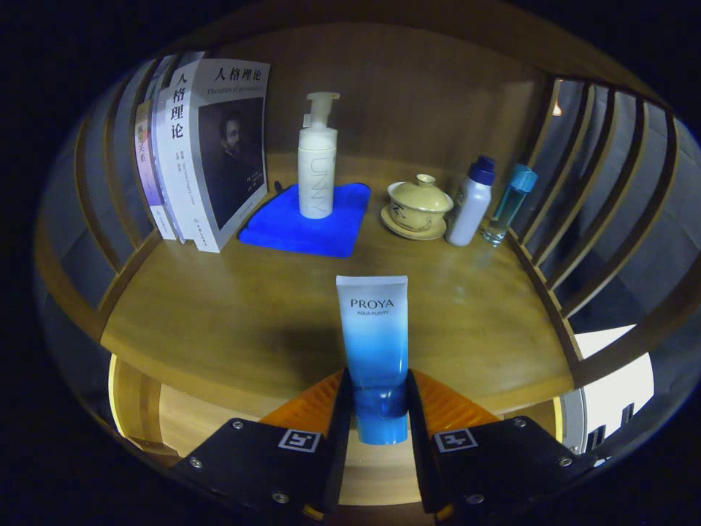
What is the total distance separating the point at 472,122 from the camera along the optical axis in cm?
25.4

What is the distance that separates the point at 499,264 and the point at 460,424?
0.269 m

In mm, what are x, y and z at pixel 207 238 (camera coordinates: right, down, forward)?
(-163, -33, 237)

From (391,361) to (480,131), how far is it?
36.0 centimetres

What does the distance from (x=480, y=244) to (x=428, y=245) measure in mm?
89

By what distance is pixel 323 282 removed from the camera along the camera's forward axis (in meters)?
0.232

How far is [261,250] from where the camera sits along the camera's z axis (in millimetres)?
261

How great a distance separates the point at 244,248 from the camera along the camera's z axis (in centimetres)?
26.1

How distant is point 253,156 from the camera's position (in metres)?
0.276

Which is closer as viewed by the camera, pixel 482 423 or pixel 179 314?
pixel 482 423

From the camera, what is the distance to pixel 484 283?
0.804ft

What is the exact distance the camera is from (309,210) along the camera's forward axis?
276 mm

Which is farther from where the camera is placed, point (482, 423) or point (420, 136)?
point (420, 136)

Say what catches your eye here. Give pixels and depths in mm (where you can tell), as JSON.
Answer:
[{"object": "lidded cup", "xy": [418, 207], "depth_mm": 249}, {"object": "countertop", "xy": [218, 321], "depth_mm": 187}, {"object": "tube", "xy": [374, 343], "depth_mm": 116}, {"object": "pump bottle", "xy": [317, 164], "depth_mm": 234}, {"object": "white bottle", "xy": [470, 204], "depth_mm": 243}, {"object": "clear bottle", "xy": [509, 202]}]

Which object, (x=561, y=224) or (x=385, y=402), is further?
(x=561, y=224)

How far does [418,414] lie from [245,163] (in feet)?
1.091

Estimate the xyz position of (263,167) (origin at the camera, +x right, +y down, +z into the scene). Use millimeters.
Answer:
(-135, -166, 321)

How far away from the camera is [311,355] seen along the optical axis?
0.569 feet
